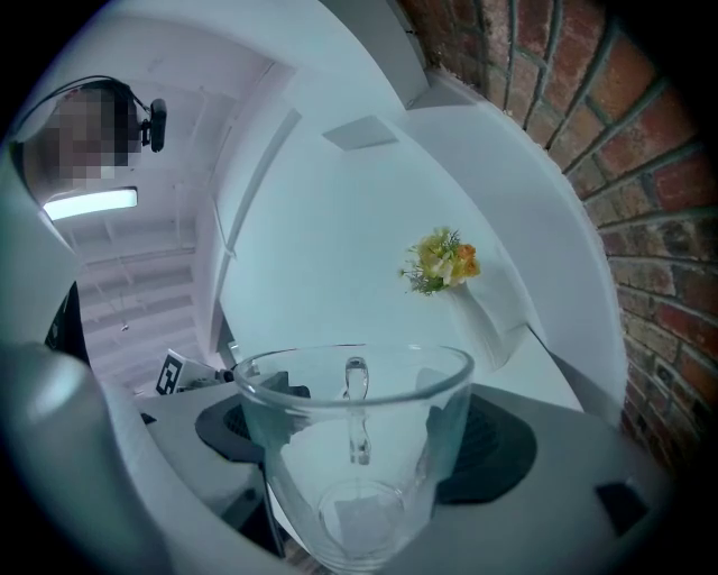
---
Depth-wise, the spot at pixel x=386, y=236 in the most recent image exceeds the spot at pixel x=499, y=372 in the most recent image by 27cm.
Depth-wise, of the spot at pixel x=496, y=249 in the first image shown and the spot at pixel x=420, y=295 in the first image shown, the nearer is the spot at pixel x=496, y=249 in the first image shown.
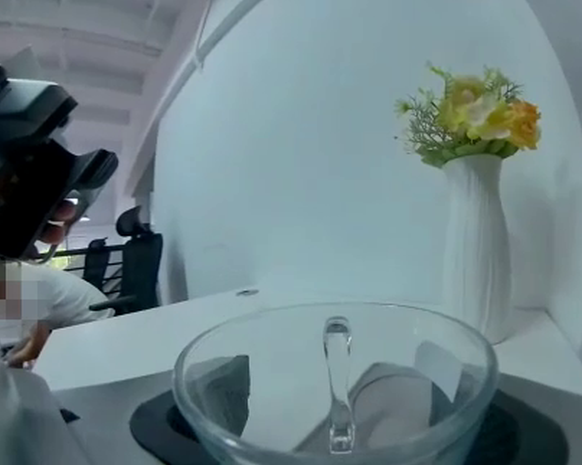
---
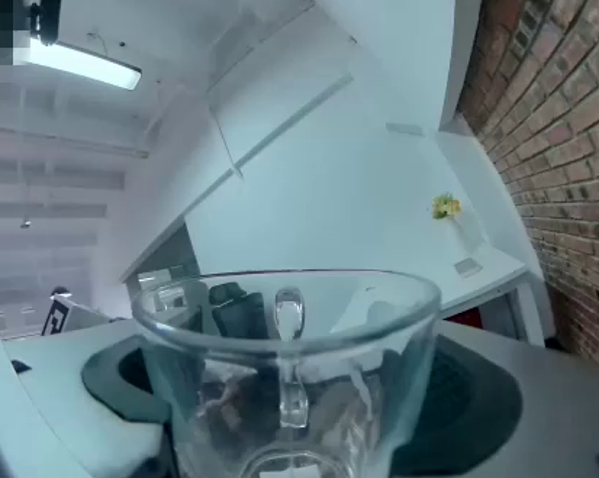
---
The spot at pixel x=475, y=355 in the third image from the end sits 34cm from the camera.
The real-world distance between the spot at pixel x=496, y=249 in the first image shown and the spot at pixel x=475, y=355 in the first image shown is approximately 29cm.
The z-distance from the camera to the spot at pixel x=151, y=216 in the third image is 265cm.
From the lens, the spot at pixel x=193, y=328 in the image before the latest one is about 39cm away.
